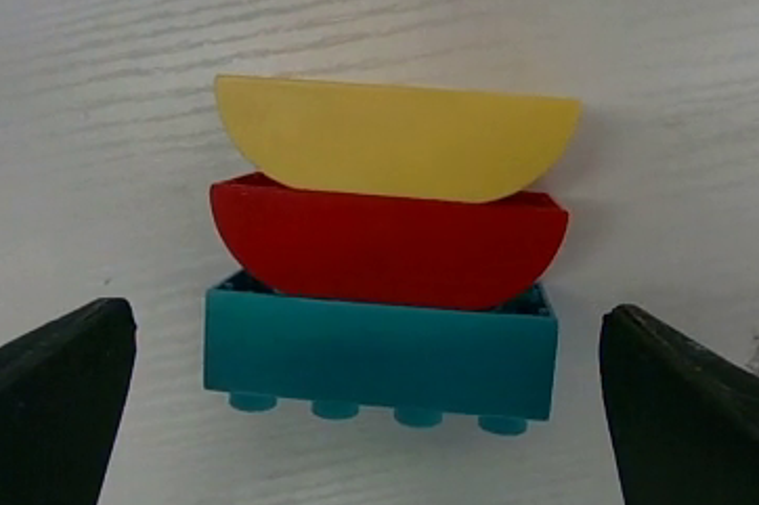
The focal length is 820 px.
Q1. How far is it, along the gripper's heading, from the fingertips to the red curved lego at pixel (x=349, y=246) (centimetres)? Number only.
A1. 0.7

